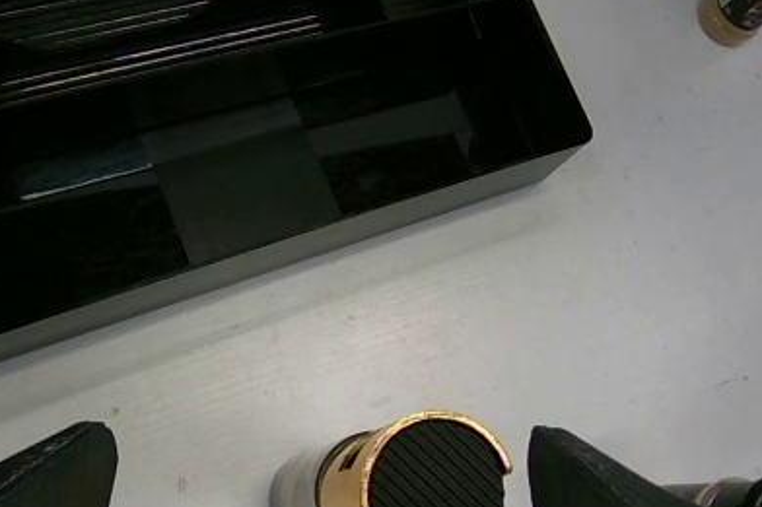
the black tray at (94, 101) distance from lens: 327 millimetres
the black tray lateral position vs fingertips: left: 104 millimetres
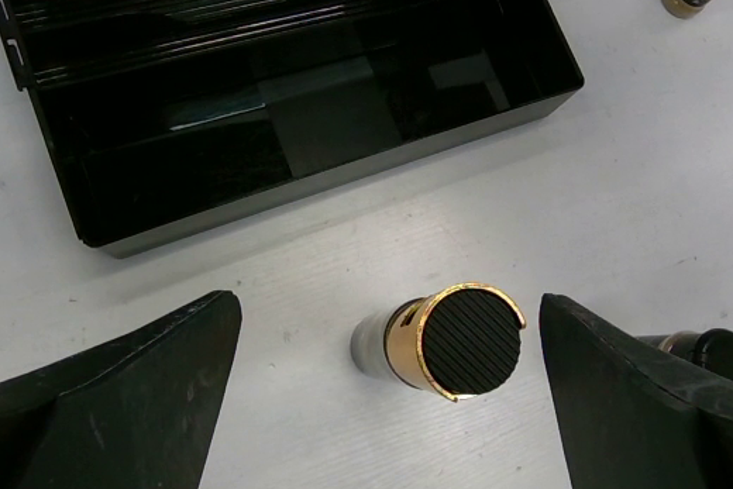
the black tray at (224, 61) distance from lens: 330 millimetres
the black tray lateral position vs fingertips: left: 105 millimetres
